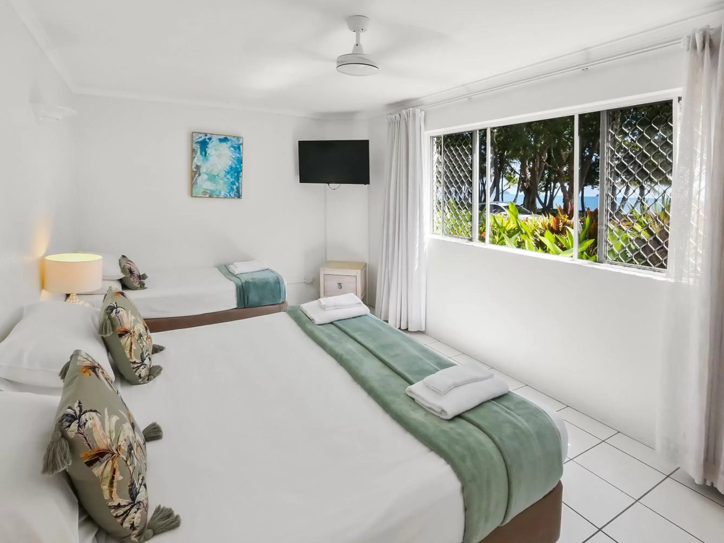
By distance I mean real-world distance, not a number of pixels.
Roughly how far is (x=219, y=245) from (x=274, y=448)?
12.1 ft

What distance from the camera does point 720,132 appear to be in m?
2.17

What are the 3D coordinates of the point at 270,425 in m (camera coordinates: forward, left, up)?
(1.72, 0.37, -0.61)

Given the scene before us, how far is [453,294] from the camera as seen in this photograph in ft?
14.0

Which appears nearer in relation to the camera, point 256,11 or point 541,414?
point 541,414

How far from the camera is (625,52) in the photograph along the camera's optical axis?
2678 mm

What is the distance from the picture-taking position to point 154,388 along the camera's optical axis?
2035 mm

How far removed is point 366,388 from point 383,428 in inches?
12.2

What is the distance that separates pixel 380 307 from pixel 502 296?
166cm

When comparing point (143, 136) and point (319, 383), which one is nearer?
point (319, 383)

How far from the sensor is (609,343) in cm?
291

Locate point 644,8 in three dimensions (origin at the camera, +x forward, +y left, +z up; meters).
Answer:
(2.26, -1.44, 1.35)

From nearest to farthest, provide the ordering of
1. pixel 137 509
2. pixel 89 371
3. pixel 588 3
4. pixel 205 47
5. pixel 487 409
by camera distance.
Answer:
pixel 137 509, pixel 89 371, pixel 487 409, pixel 588 3, pixel 205 47

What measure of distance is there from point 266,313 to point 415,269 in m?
1.59

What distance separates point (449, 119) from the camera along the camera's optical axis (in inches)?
164

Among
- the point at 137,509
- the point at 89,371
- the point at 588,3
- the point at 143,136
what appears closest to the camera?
the point at 137,509

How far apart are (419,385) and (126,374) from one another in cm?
137

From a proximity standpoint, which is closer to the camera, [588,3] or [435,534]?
[435,534]

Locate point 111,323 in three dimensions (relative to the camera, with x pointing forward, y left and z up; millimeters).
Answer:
(2006, 1180, -245)

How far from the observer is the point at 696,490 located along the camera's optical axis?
2310 millimetres

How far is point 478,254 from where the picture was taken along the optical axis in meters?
3.93

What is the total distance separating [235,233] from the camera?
4.96 meters

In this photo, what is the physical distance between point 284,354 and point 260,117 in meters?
3.45
